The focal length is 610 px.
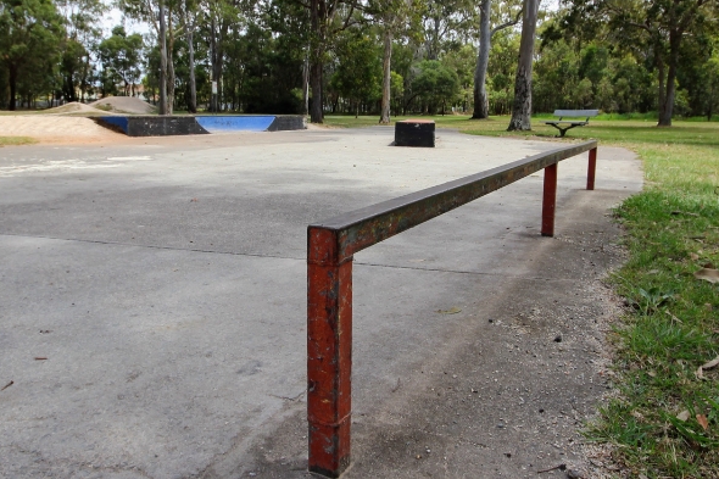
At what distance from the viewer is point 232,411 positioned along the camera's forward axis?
2086 millimetres

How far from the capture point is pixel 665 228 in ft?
15.8

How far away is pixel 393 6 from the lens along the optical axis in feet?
80.4

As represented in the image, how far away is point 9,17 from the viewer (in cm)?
3752

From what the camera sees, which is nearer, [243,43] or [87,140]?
[87,140]

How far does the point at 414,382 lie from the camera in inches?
92.7

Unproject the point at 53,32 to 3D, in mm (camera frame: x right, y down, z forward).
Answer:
(-21034, -14230, 40046)

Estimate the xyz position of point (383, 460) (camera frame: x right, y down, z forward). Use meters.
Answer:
(0.06, 0.63, 1.85)

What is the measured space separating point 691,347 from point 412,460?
141cm

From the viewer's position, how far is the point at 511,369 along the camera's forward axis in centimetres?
246

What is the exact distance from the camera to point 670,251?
162 inches

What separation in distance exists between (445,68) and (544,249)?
54.1 metres

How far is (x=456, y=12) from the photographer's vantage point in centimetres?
4753

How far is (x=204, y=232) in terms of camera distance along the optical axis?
4.67m

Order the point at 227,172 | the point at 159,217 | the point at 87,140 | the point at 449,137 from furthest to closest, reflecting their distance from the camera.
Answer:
the point at 449,137 > the point at 87,140 > the point at 227,172 > the point at 159,217

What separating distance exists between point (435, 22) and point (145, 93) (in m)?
32.3

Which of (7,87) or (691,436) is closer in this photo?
(691,436)

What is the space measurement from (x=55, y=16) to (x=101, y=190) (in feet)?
134

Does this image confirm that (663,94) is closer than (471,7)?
Yes

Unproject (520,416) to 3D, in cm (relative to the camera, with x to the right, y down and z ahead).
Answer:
(53, 57, 210)

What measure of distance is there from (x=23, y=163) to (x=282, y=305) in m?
7.79

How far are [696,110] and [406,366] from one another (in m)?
44.9

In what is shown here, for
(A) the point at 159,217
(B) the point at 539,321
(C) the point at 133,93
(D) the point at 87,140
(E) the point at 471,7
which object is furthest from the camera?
(C) the point at 133,93
